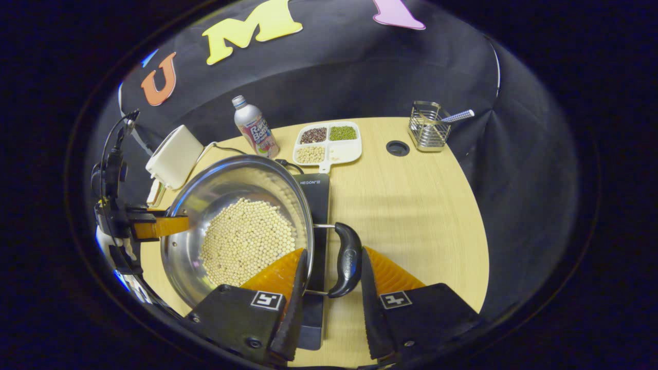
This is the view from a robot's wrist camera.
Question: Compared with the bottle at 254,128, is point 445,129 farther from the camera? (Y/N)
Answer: N

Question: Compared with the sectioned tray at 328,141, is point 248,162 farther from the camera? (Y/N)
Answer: N

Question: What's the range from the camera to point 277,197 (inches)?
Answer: 7.8 in or so.

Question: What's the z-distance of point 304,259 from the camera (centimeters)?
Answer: Close to 12.1 cm.

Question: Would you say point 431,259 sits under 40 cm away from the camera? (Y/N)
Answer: Y

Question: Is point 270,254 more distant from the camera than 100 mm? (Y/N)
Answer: Y

